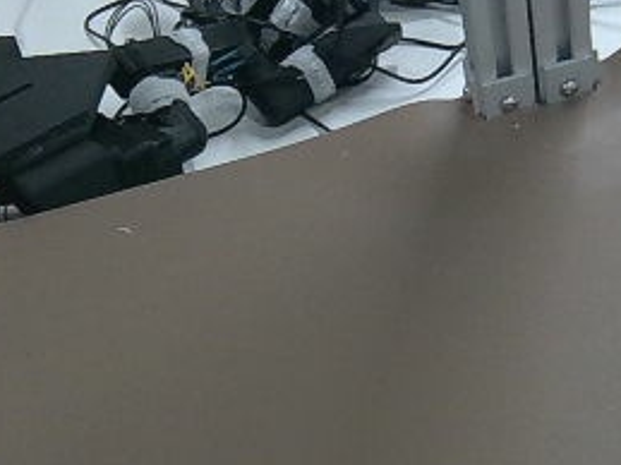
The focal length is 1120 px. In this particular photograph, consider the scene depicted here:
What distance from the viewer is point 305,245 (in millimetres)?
560

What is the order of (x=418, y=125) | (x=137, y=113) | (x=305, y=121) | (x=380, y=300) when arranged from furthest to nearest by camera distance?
1. (x=305, y=121)
2. (x=137, y=113)
3. (x=418, y=125)
4. (x=380, y=300)

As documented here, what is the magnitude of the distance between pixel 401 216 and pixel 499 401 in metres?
0.131

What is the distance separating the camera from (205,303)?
1.791 feet

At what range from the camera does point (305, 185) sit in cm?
59.5

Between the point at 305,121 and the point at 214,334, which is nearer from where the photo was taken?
the point at 214,334

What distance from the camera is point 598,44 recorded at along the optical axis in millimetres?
786

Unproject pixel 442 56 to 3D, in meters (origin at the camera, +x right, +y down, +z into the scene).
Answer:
(0.099, -0.131, 0.838)

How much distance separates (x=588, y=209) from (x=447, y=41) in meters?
0.348

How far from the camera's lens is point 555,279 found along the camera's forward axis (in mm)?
503

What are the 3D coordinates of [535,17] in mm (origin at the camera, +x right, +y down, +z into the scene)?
(114, -108, 564)

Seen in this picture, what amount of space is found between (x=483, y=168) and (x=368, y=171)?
0.202ft

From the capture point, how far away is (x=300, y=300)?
53.1 cm

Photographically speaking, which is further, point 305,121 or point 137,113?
point 305,121

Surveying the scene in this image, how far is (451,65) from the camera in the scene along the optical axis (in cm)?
82.5

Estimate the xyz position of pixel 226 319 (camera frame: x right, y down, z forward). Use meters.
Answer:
(-0.040, 0.042, 0.534)

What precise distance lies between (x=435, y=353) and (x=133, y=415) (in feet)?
0.452

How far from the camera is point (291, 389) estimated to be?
0.490 m

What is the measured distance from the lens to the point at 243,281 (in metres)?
0.551

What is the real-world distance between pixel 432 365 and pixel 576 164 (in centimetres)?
14.4

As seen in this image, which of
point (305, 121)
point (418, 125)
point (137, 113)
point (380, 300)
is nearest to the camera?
point (380, 300)

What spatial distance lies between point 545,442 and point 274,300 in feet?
0.515
